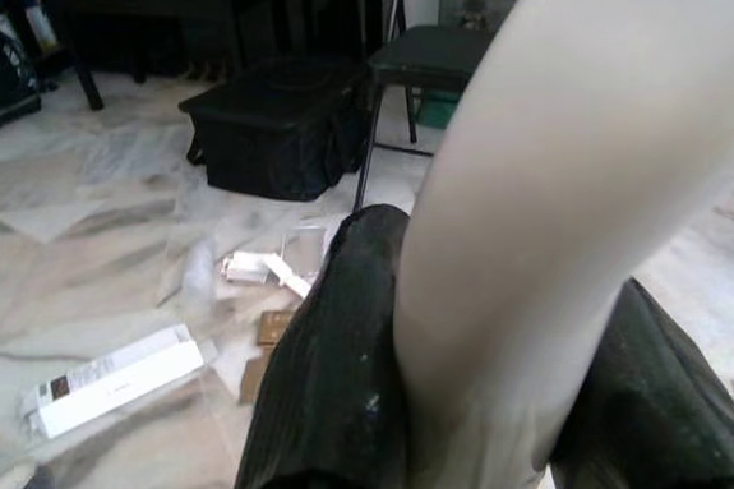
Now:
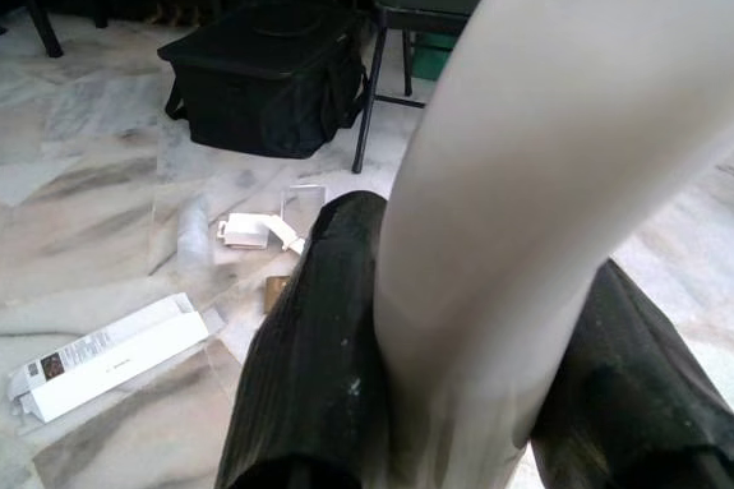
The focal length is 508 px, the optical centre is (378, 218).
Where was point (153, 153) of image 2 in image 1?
[173, 196]
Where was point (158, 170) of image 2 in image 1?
[176, 211]
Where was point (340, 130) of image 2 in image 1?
[345, 175]
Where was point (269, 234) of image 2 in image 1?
[268, 271]
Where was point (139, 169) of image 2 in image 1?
[159, 210]
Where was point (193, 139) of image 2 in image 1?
[209, 183]
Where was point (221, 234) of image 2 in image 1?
[224, 270]
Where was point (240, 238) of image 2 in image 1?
[241, 274]
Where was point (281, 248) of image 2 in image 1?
[278, 284]
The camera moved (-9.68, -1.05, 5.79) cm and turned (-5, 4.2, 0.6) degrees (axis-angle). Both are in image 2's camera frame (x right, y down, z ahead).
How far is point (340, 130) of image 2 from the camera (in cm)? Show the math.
Match in image 1: (345, 175)
Lens distortion: small
Without the rotation = (345, 175) rotated by (5, -4.2, -0.6) degrees = (306, 130)
Disparity in x = 306 - 340 = -34 px
Pixels from centre = 306 - 378 = -72 px
Depth = (focal length * move right - pixels from centre * move ahead) / disparity = (508 * (-9.68) - (-72) * 5.79) / (-34) = (-4917.44 - (-416.88)) / (-34) = -4500.56 / (-34) = 132.4 cm
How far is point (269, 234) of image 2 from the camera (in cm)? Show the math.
Match in image 1: (268, 271)
Lens distortion: small
Without the rotation = (268, 271) rotated by (5, -4.2, -0.6) degrees = (229, 228)
Disparity in x = 229 - 269 = -40 px
Pixels from centre = 229 - 378 = -149 px
Depth = (focal length * move right - pixels from centre * move ahead) / disparity = (508 * (-9.68) - (-149) * 5.79) / (-40) = (-4917.44 - (-862.71)) / (-40) = -4054.73 / (-40) = 101.4 cm
